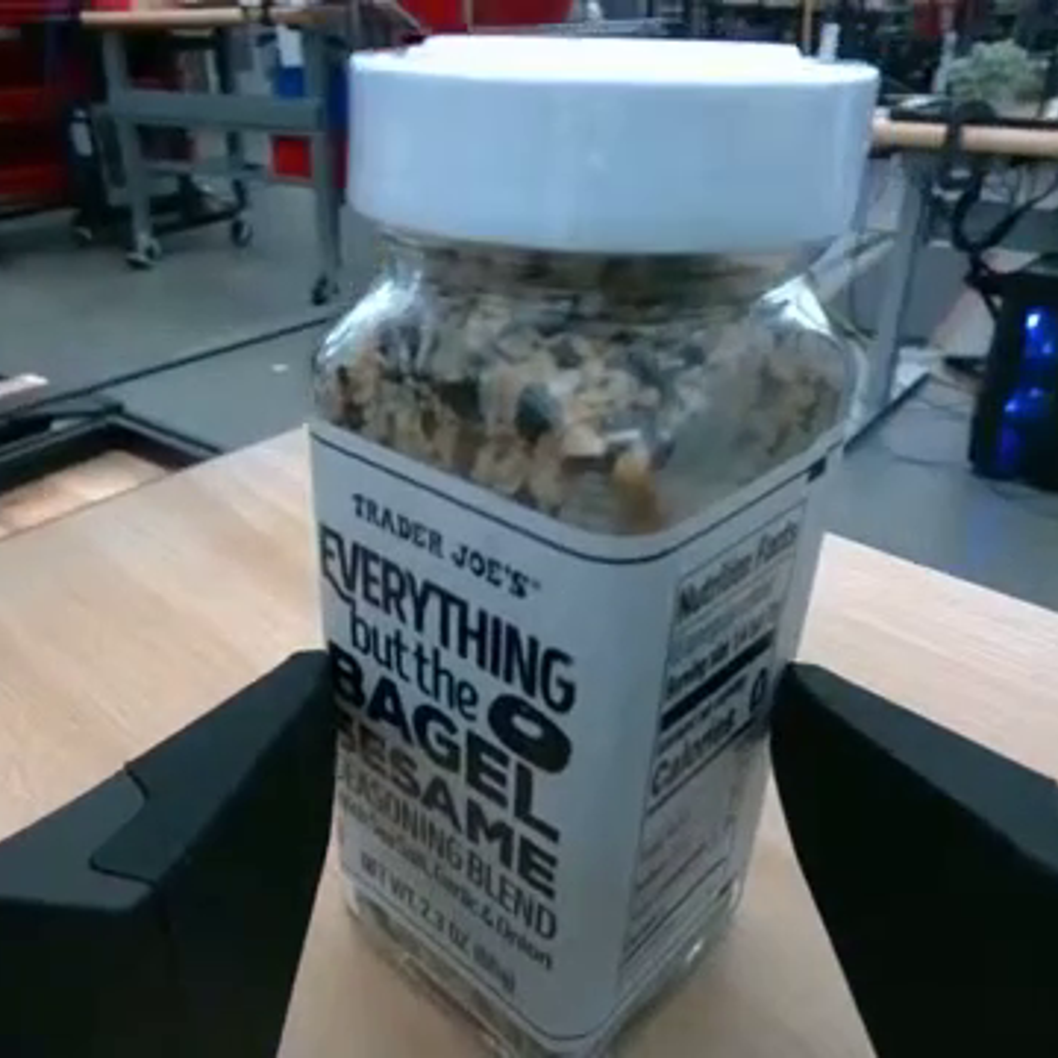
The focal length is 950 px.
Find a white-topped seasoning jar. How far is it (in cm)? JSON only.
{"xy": [589, 371], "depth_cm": 7.6}
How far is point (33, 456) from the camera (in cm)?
58.1
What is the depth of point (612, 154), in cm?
6.7
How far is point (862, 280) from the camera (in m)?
3.246
